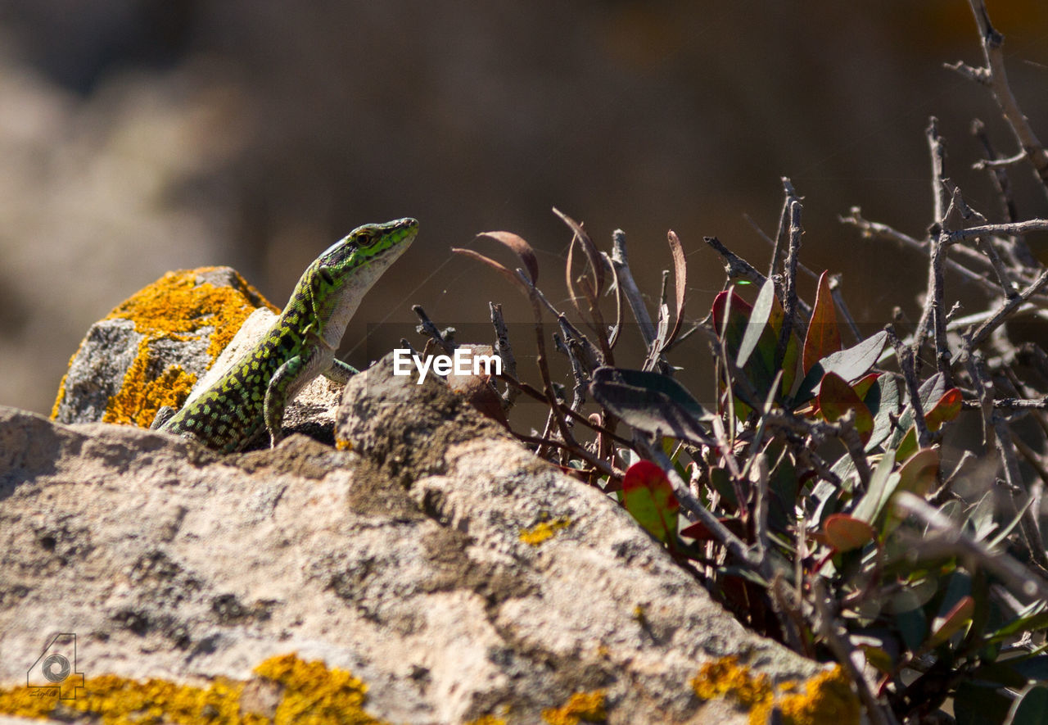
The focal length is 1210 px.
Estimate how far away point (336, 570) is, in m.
0.172
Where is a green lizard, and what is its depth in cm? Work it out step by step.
Position in the image: (292, 344)
Endpoints: (205, 443), (408, 219)
Span in the image = sqrt((408 - 205)**2 + (443 - 219)**2) = 302 px
Real span ~ 7.0 cm
Distance = focal length * real span / span in the image = 1210 * 7.0 / 302 = 28.0 cm
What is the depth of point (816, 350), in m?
0.187
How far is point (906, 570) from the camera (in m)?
0.167
